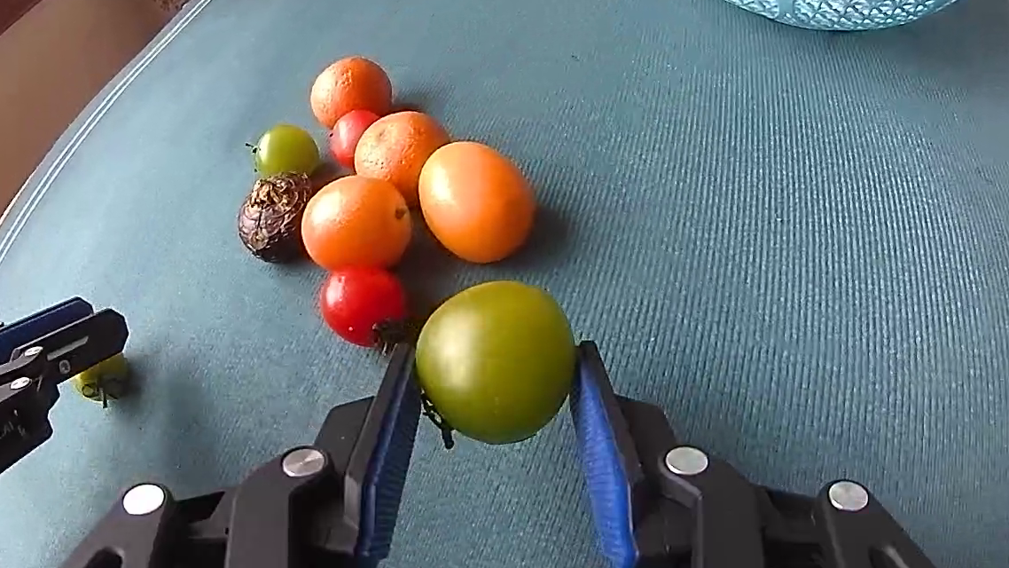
Okay, so there's the big green tomato at pixel column 497, row 348. Is the dark wrinkled fruit at pixel column 270, row 216 closer to the camera than that, or farther? Format: JSON
Answer: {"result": "farther"}
The dark wrinkled fruit at pixel column 270, row 216 doesn't move. Which way, right or left, does the big green tomato at pixel column 497, row 348 need to travel in the image to reach it? Format: JSON
Answer: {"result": "left"}
The direction from the big green tomato at pixel column 497, row 348 to the dark wrinkled fruit at pixel column 270, row 216 in the image: down or up? Format: JSON
Answer: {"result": "up"}
Does the big green tomato at pixel column 497, row 348 come in wider than 5.2 centimeters? Format: JSON
Answer: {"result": false}
